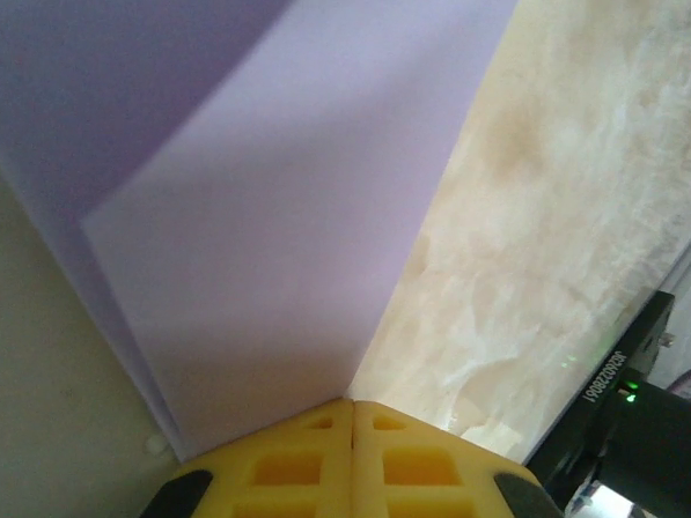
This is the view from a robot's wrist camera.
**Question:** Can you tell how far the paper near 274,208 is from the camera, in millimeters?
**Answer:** 68

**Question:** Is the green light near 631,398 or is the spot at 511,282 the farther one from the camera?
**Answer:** green light near 631,398

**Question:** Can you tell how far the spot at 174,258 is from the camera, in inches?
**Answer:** 2.4

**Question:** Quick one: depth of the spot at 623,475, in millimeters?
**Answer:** 229

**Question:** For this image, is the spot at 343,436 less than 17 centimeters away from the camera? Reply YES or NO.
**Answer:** YES

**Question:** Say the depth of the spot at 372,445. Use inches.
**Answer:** 2.8

